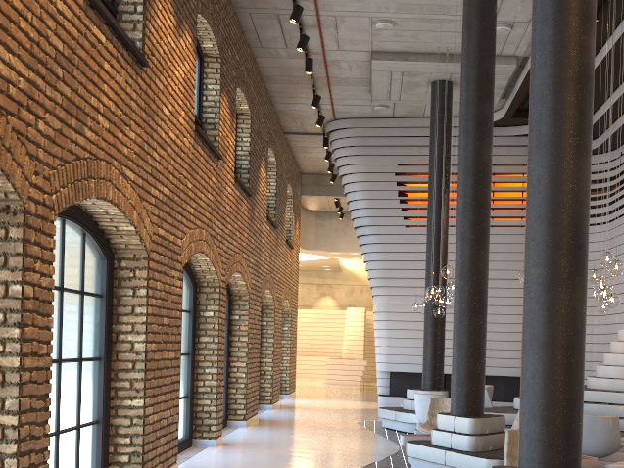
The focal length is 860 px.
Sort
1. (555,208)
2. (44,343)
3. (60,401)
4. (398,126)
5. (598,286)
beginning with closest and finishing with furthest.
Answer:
1. (555,208)
2. (44,343)
3. (60,401)
4. (598,286)
5. (398,126)

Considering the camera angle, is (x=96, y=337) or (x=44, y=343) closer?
(x=44, y=343)

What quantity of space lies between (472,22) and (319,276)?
29.6 meters

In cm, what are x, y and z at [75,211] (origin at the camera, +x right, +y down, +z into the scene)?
(-188, -16, 717)

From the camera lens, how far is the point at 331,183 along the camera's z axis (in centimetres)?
2441

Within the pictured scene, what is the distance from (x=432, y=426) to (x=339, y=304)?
27.4m

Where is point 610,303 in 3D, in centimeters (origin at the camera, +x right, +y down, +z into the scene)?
(313, 71, 884)

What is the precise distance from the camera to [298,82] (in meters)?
16.2

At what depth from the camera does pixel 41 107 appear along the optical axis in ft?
18.6

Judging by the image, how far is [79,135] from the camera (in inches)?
251

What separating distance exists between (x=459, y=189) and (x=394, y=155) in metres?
8.77

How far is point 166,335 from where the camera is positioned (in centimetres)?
880

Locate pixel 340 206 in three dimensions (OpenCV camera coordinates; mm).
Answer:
(976, -924, 29720)

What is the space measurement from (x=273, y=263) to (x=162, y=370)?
9603mm

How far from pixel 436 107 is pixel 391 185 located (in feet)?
14.7

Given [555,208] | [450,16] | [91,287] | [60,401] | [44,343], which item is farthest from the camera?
[450,16]

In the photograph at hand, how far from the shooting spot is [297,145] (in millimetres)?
21084

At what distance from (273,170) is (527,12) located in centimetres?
750

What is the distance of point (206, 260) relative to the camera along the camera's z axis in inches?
444

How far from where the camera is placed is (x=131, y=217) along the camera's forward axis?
759 centimetres

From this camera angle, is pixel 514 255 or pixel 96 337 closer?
pixel 96 337

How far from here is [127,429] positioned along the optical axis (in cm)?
796

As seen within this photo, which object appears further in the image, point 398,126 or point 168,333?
point 398,126
